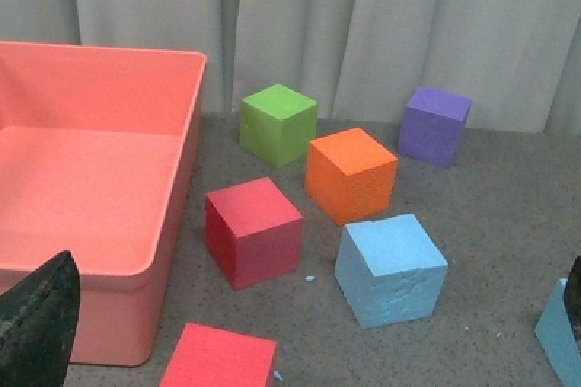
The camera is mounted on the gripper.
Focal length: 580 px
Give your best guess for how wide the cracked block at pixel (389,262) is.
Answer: ~9.1 cm
